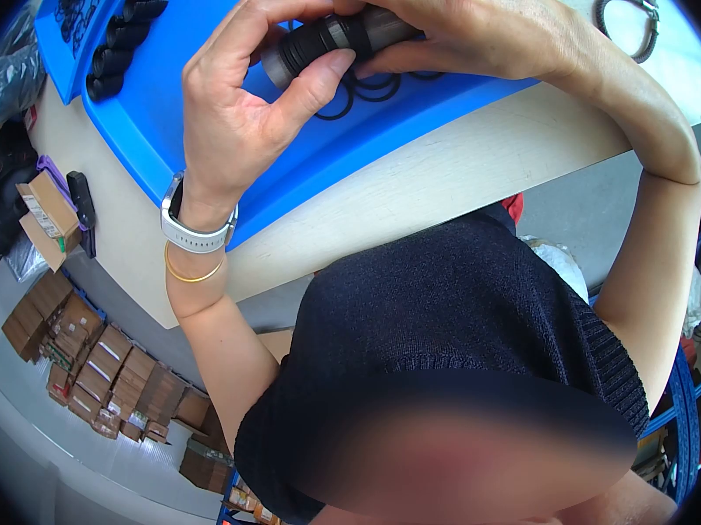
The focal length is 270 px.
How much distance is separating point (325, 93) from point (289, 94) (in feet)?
0.055

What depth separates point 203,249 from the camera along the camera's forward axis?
7.35 inches

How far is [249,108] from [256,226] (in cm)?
13.3

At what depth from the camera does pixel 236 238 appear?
0.807ft

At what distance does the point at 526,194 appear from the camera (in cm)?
88.9

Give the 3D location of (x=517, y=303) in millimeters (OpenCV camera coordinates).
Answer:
(110, 28, 151)

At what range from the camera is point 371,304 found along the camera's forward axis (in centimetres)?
21.1

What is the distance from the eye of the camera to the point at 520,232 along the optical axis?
982 millimetres

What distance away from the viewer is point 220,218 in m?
0.166

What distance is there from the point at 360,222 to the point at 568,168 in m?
0.207

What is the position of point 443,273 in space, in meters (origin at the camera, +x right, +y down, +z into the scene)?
(0.072, 0.009, 0.199)

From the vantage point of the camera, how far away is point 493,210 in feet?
1.136

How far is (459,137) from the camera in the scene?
0.180 m

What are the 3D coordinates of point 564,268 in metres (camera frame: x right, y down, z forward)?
(0.887, 0.029, 0.852)

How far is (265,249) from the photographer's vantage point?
29.8cm

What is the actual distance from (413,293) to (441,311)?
0.028m

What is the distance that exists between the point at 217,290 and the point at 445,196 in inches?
10.28
